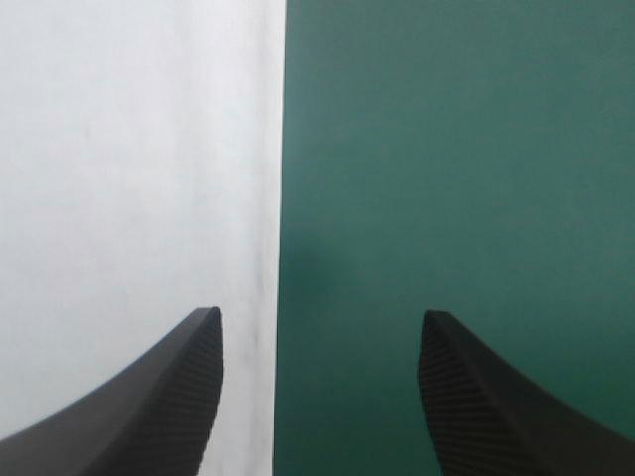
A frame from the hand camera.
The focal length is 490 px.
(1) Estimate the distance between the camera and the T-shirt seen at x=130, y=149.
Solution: The distance from the camera to the T-shirt seen at x=130, y=149 comes out to 0.239 metres.
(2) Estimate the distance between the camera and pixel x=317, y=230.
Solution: The distance from the camera to pixel x=317, y=230 comes out to 0.256 metres.
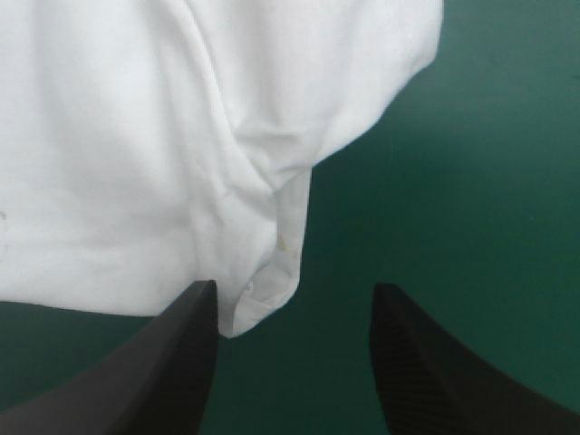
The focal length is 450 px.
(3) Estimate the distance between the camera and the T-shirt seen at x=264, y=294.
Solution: The distance from the camera to the T-shirt seen at x=264, y=294 comes out to 0.154 metres.
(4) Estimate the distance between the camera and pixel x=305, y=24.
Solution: The distance from the camera to pixel x=305, y=24 comes out to 0.109 metres.
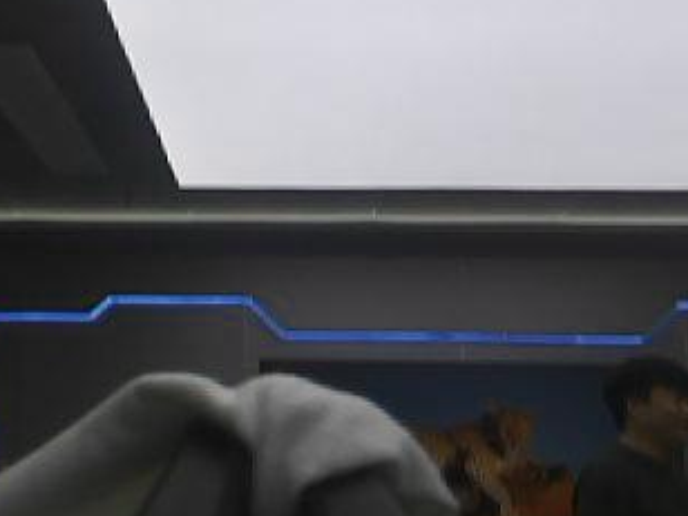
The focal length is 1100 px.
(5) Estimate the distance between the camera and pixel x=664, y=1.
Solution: The distance from the camera to pixel x=664, y=1 comes out to 2.813 metres.
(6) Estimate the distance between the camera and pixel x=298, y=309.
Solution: The distance from the camera to pixel x=298, y=309 comes out to 4.701 metres.
